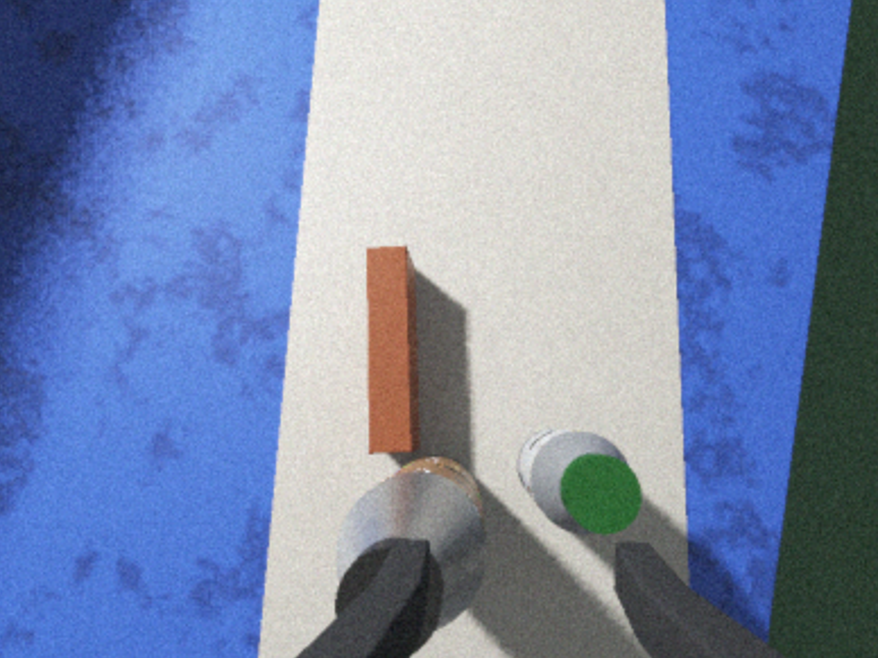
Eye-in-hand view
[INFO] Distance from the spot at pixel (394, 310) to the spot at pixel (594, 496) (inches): 6.0 inches
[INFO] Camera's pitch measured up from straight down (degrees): 11 degrees
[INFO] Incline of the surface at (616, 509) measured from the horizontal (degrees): 0 degrees
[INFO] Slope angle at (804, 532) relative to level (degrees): 0 degrees
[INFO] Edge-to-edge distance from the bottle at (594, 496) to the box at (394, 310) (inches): 2.5 inches
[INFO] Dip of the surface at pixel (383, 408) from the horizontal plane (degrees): 0 degrees
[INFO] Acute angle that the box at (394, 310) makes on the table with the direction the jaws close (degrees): 87 degrees
